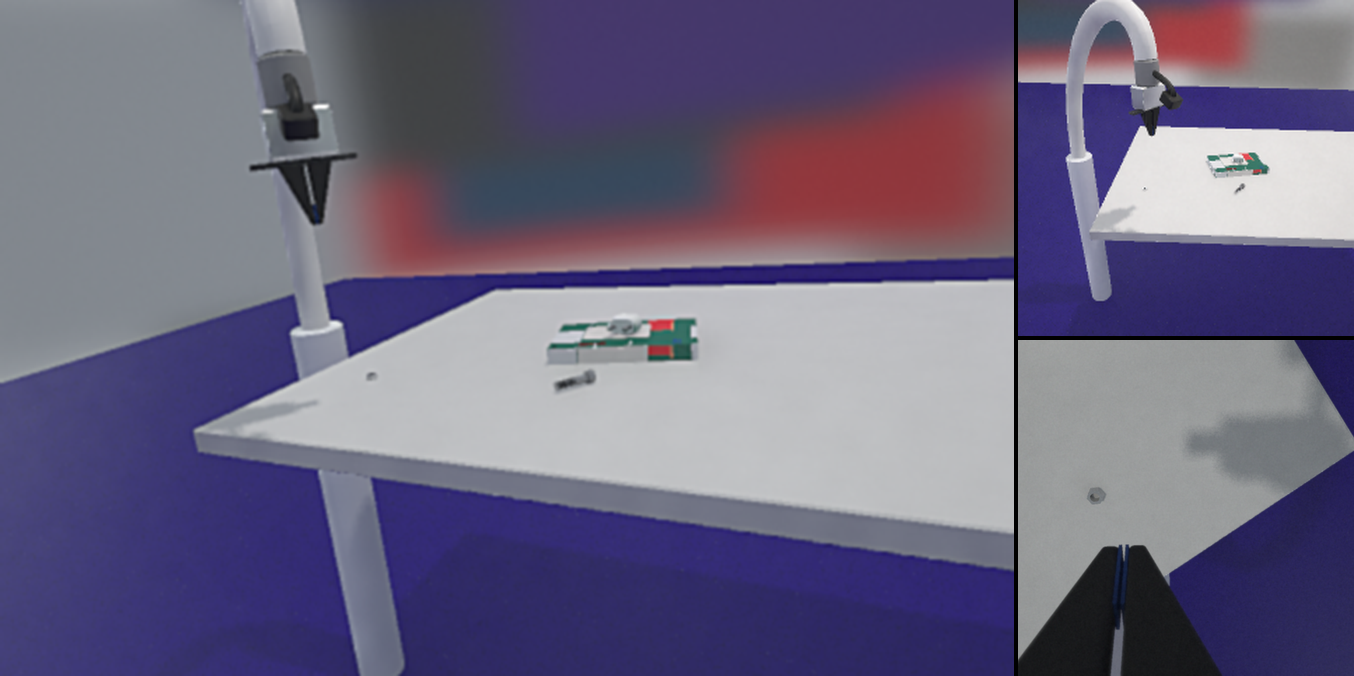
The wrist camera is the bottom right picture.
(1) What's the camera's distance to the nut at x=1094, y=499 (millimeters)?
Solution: 343
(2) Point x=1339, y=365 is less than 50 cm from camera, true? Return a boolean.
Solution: False
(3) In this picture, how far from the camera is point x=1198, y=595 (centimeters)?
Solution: 133.6
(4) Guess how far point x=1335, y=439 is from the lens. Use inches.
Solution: 13.2
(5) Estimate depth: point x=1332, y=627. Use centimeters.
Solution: 144.7
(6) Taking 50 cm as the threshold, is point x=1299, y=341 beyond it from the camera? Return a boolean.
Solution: True
